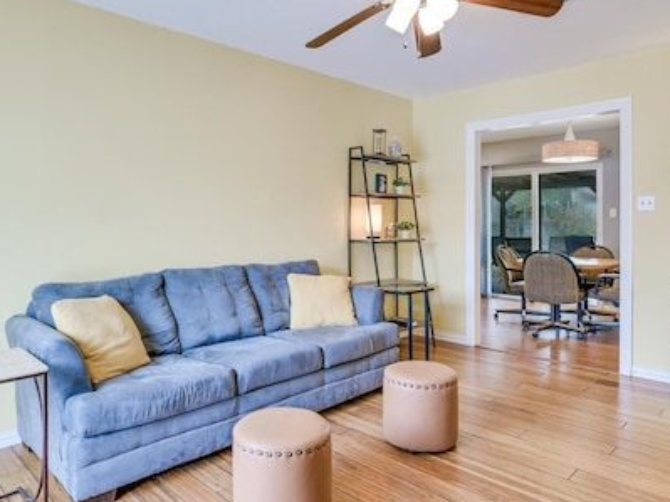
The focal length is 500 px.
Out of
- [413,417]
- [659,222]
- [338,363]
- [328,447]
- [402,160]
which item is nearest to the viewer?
[328,447]

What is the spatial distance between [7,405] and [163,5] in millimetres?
2443

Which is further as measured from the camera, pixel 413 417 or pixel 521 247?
pixel 521 247

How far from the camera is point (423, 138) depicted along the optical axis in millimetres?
5288

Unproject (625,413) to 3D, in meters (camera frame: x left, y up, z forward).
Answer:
(-1.84, -1.02, 3.29)

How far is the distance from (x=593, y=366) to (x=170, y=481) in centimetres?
354

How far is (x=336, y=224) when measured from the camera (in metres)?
4.59

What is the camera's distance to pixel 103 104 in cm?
300

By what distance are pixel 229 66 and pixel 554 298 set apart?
405 cm

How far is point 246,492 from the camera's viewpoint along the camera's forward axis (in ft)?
6.40

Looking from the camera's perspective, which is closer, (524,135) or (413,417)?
(413,417)

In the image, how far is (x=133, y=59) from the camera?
3.13 meters

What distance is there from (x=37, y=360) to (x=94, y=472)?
0.54 metres

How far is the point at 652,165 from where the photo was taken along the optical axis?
3872 mm

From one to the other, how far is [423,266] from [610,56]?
244 centimetres

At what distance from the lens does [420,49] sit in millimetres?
2558

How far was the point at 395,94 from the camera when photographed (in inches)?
200

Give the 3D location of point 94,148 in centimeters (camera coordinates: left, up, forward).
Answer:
(147, 63, 298)

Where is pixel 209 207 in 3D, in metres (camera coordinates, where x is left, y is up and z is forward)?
(0.92, 0.32, 3.59)

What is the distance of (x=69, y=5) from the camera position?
2.83 meters

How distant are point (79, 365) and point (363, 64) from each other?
310 centimetres

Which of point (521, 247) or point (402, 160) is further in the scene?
point (521, 247)

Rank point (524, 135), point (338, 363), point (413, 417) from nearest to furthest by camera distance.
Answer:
1. point (413, 417)
2. point (338, 363)
3. point (524, 135)
